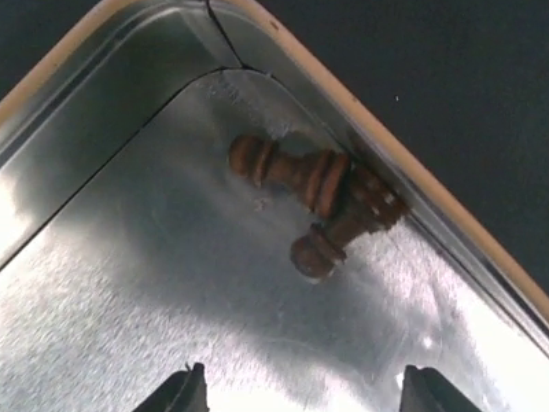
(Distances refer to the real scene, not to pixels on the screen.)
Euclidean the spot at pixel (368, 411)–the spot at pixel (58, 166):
9.8 cm
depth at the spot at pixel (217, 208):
13.6 cm
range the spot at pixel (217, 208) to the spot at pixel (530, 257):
7.8 cm
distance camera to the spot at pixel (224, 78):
13.7 cm
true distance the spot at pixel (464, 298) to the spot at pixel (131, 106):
9.5 cm
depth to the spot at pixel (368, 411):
13.1 cm
